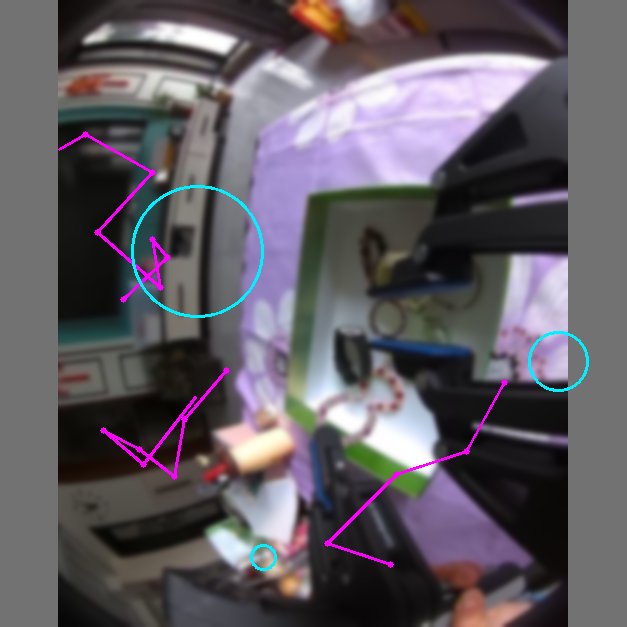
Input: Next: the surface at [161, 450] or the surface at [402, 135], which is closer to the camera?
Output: The surface at [402, 135] is closer to the camera.
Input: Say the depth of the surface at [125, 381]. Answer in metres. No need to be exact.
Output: Depth: 1.5m.
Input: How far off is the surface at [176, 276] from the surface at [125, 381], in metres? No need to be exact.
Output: About 1.0m, straight-line.
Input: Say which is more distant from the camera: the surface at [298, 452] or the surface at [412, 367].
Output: I'd go with the surface at [298, 452].
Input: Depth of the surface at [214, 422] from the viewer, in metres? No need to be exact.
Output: The surface at [214, 422] sits about 2.1m away.
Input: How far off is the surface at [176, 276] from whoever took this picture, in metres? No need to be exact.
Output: The surface at [176, 276] sits about 1.5m away.
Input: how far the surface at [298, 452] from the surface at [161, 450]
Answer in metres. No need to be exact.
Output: That's roughly 2.6m.
